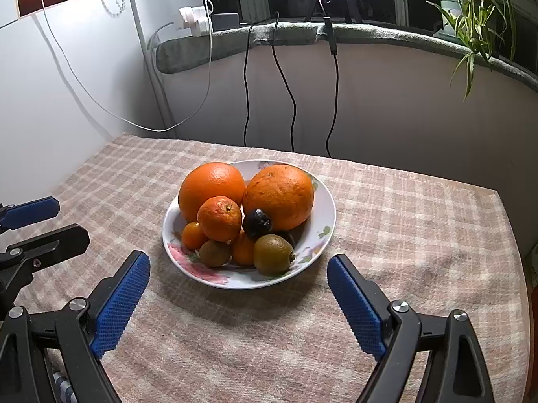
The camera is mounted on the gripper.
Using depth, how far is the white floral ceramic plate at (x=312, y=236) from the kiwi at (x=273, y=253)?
approx. 5.5 cm
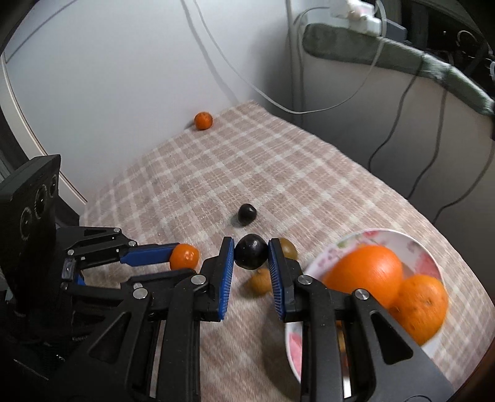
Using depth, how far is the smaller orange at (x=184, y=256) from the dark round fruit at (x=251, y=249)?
approx. 5.8 cm
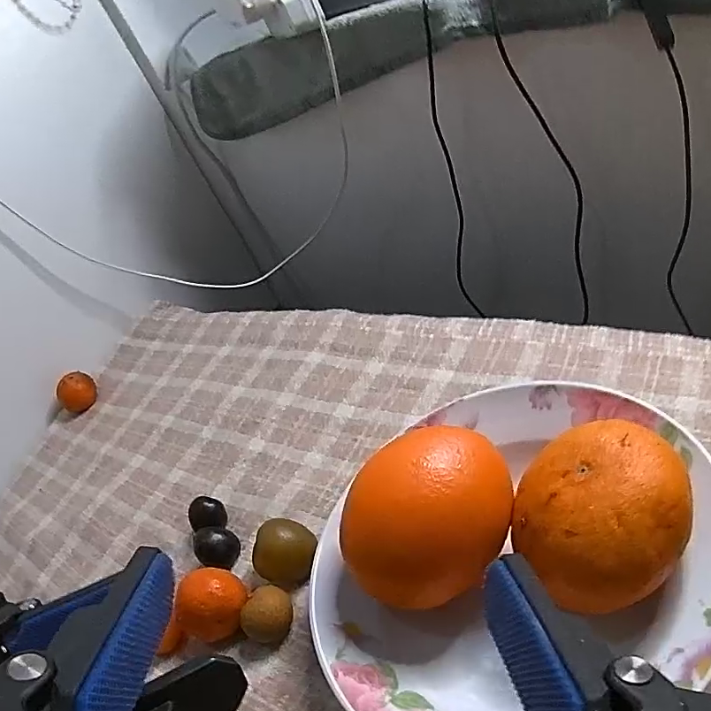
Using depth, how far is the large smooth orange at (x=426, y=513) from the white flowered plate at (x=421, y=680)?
approx. 7.1 cm
